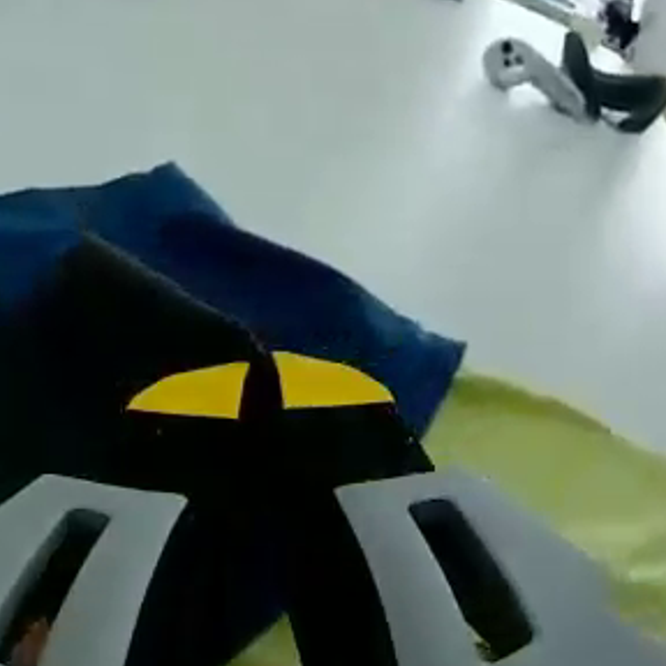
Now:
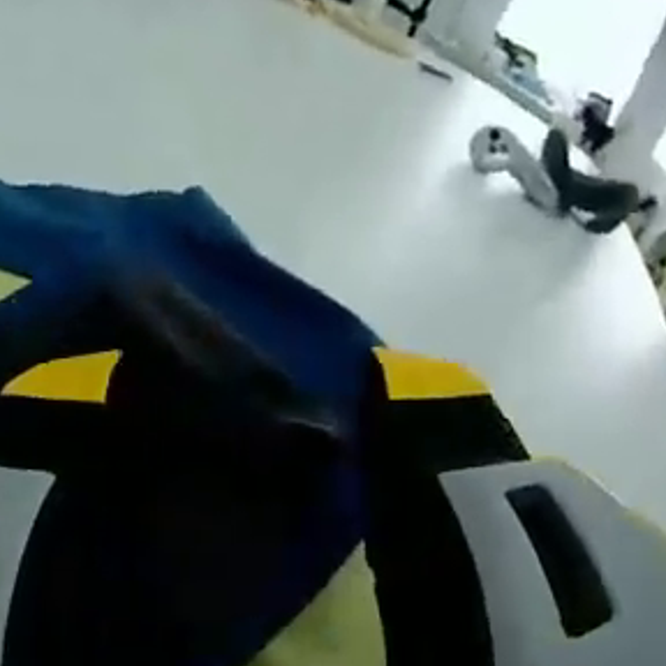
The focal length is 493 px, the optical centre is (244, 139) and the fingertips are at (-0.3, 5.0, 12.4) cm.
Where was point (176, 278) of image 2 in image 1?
[142, 263]
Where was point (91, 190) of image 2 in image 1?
[60, 188]
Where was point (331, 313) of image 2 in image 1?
[313, 272]
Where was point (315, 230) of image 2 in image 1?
[333, 178]
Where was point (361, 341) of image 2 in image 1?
[353, 297]
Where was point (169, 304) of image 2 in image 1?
[128, 293]
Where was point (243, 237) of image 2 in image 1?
[215, 207]
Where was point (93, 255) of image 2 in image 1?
[56, 255]
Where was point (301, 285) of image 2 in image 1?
[277, 248]
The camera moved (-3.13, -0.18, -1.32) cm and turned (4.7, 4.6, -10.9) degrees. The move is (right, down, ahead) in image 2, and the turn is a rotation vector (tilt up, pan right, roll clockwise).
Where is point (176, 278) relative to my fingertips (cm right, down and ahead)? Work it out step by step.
Match in image 1: (142, 263)
Lens distortion: small
With the camera's turn undone = (142, 263) rotated by (-4.7, -4.6, 10.9) degrees = (70, 283)
Shift in x = 70 - 176 = -106 px
Pixels from centre = 70 - 244 = -174 px
Depth = (focal length * move right - pixels from centre * move ahead) / shift = (493 * (-3.13) - (-174) * (-1.32)) / (-106) = (-1543.09 - 229.68) / (-106) = -1772.77 / (-106) = 16.7 cm
Right of the camera ≈ -2.4 cm
Down from the camera ≈ 4.9 cm
From the fingertips = (right, down, depth) - fingertips = (-2.4, 4.9, 16.7) - (-0.3, 5.0, 12.4) = (-2.1, -0.1, 4.3) cm
Is that point where the fingertips would close? no
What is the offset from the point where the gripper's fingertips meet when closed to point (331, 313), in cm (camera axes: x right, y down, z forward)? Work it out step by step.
Match in image 1: (313, 272)
Lens distortion: small
With the camera's turn undone = (313, 272) rotated by (-4.7, -4.6, 10.9) degrees = (244, 323)
Shift in x = 244 - 331 = -87 px
Pixels from centre = 244 - 244 = 0 px
Depth = (focal length * move right - pixels from centre * move ahead) / shift = (493 * (-3.13) - 0 * (-1.32)) / (-87) = (-1543.09 - 0) / (-87) = -1543.09 / (-87) = 17.7 cm
Right of the camera ≈ 3.3 cm
Down from the camera ≈ 6.6 cm
From the fingertips = (right, down, depth) - fingertips = (3.3, 6.6, 17.7) - (-0.3, 5.0, 12.4) = (3.6, 1.6, 5.3) cm
Is that point where the fingertips would close? no
